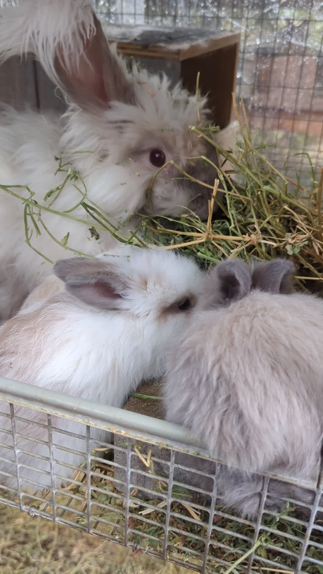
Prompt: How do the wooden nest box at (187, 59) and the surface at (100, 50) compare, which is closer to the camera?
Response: the surface at (100, 50)

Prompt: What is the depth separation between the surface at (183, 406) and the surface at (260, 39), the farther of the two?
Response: 0.382 m

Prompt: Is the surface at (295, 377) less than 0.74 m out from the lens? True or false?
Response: true

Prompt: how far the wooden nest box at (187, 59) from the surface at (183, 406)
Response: 0.573 m

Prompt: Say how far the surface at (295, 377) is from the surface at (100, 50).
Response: 0.478 m

